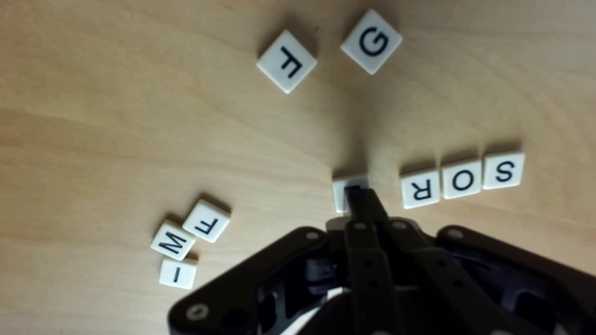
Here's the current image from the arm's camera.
Q1. what is distance of the white tile at (373,40) to the camera
(Unit: centimeters)
A1. 13.8 centimetres.

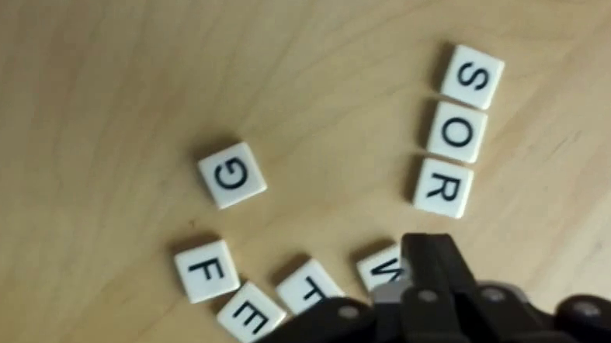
Q2. what is distance of the white tile at (229,168) to the camera
(Unit: centimeters)
A2. 19.8 centimetres.

